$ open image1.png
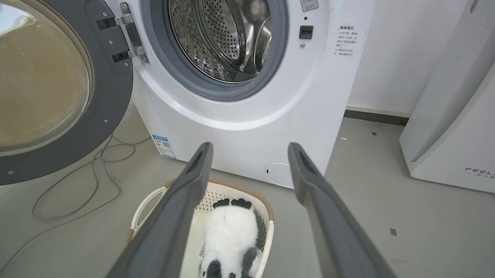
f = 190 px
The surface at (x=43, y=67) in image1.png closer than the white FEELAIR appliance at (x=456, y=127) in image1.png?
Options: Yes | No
Yes
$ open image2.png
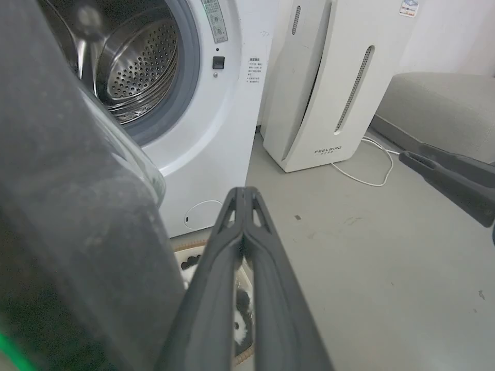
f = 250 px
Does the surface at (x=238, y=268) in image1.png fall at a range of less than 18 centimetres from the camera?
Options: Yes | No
No
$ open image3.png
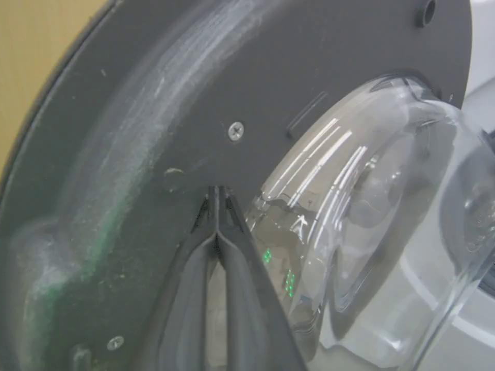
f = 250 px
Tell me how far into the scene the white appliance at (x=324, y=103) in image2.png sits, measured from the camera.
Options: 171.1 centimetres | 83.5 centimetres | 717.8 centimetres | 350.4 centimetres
83.5 centimetres
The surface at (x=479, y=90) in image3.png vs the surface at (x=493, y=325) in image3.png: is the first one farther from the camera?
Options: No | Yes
No
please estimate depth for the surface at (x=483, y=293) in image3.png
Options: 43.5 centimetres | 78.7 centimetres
43.5 centimetres
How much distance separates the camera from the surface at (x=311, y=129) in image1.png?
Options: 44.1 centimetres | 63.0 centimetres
44.1 centimetres
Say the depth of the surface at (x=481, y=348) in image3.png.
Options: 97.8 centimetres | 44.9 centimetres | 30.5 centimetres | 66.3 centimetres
44.9 centimetres
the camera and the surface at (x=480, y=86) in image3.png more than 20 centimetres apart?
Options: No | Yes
Yes
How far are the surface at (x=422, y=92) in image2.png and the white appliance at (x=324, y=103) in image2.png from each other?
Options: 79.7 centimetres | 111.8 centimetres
79.7 centimetres
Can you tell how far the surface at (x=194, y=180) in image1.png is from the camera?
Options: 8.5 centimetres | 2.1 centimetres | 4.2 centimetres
8.5 centimetres
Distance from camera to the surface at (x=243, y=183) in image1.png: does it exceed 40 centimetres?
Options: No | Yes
Yes
